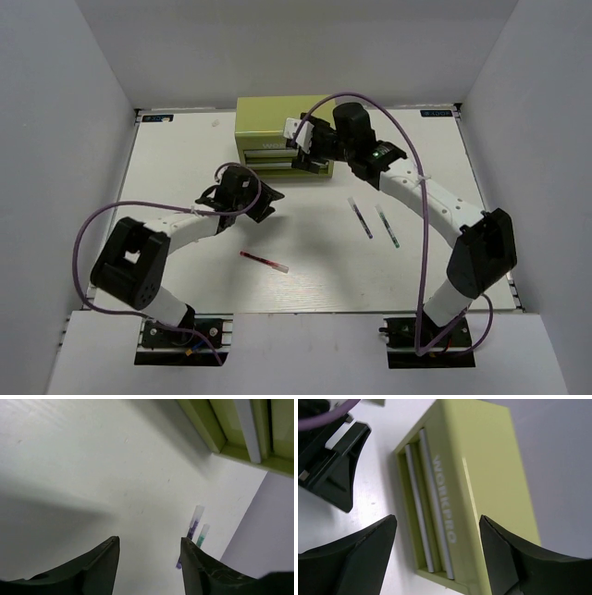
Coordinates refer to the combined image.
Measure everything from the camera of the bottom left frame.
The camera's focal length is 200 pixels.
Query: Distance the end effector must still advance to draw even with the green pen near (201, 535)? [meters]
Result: The gripper's remaining advance to be level with the green pen near (201, 535) is 0.164m.
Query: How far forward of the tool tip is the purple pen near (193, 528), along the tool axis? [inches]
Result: Along where the gripper points, the separation between its tips and the purple pen near (193, 528) is 5.4in.
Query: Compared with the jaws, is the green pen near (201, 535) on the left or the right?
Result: To line up with the green pen near (201, 535), the gripper must shift right.
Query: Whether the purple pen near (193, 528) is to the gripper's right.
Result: Yep.
